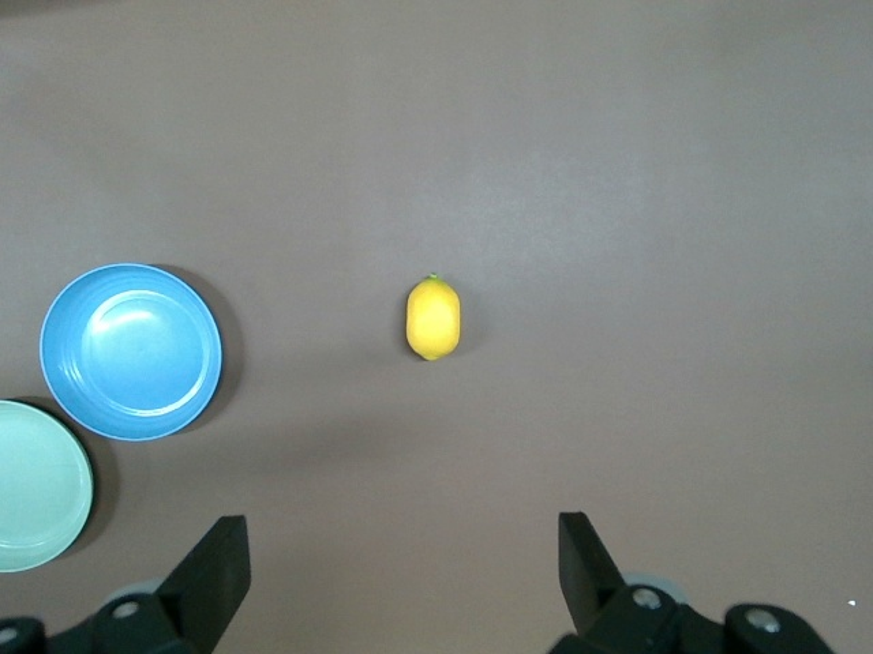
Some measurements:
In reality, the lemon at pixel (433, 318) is 5.9 centimetres wide.
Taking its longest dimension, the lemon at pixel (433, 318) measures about 9.3 centimetres.
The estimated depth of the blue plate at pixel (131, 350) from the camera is 59.2 centimetres.
